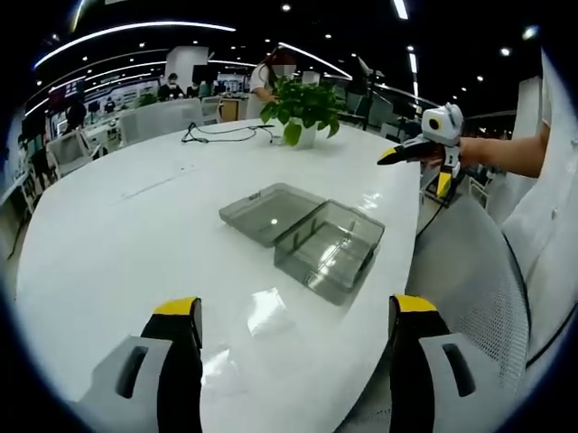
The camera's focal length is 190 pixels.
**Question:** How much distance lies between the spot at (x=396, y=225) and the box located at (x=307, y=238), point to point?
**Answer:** 8.9 inches

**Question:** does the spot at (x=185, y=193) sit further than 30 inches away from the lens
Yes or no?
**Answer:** No

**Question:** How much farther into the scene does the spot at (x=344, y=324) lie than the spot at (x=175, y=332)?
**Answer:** 5.5 inches

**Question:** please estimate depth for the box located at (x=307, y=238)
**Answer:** 12.3 inches

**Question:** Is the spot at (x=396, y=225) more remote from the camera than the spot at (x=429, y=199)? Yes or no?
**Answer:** No

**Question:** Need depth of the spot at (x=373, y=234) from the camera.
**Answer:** 12.1 inches

